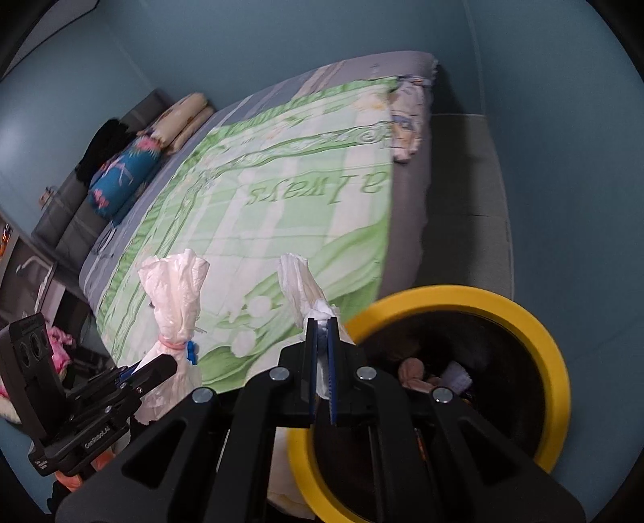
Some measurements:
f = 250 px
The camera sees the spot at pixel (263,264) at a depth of 43.6 cm.
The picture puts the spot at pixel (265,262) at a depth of 43.6 cm.
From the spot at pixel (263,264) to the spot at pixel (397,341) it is 27.2 cm.
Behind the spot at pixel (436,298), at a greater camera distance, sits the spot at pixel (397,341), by 4.5 cm.
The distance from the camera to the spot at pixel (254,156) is 70.0 cm.
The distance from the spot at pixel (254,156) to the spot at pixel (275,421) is 76.2 cm.
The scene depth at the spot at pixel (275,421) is 6.7 cm.
